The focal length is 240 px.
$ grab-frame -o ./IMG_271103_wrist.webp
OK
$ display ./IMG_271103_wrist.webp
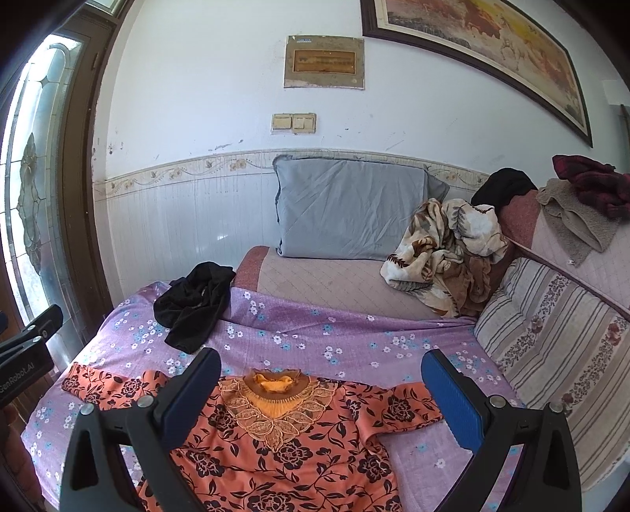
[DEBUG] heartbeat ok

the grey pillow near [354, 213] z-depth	81.4 cm
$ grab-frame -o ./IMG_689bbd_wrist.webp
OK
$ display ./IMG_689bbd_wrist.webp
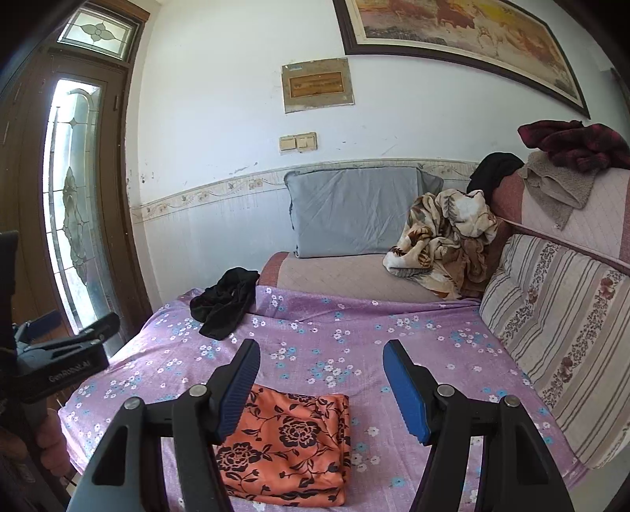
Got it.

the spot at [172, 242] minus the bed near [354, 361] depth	55.8 cm
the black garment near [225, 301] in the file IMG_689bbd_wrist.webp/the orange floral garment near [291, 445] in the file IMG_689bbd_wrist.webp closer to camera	the orange floral garment
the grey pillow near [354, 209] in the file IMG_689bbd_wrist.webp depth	92.8 cm
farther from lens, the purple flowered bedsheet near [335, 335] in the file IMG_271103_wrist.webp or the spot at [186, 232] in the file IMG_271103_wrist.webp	the spot at [186, 232] in the file IMG_271103_wrist.webp
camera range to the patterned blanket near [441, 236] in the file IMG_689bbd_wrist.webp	82.8 cm
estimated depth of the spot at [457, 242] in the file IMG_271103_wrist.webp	76.2 cm
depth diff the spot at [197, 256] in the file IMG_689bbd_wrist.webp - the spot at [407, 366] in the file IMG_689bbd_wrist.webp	110.0 cm
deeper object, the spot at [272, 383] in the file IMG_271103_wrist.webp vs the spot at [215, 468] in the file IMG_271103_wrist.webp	the spot at [272, 383] in the file IMG_271103_wrist.webp
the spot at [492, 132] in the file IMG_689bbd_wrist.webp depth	83.5 cm
